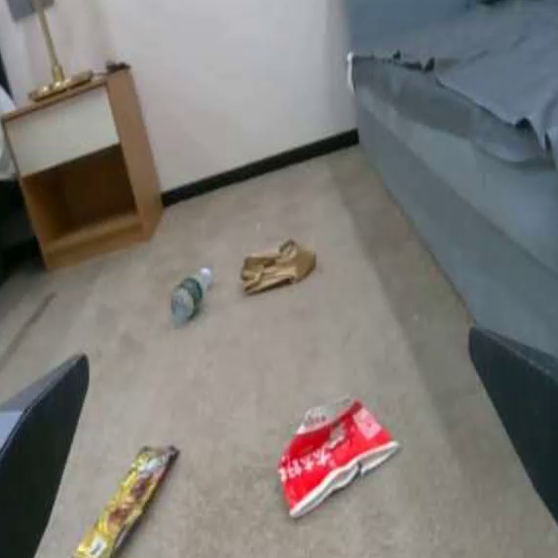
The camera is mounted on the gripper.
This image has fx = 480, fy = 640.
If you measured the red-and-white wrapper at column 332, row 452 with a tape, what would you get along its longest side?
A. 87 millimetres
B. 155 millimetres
B.
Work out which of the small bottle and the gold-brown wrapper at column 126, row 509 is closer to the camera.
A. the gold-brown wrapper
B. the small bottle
A.
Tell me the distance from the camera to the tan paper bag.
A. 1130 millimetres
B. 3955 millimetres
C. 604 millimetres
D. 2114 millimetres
A.
